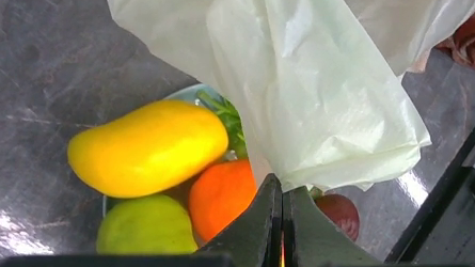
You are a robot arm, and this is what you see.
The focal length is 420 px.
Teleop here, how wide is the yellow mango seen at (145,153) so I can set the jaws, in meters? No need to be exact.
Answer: It measures about 0.06m.
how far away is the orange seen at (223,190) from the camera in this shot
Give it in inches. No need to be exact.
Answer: Depth: 12in.
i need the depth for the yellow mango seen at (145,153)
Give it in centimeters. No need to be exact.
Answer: The camera is 29cm from the yellow mango seen at (145,153).
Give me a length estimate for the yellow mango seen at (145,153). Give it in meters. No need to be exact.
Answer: It comes to about 0.11m.
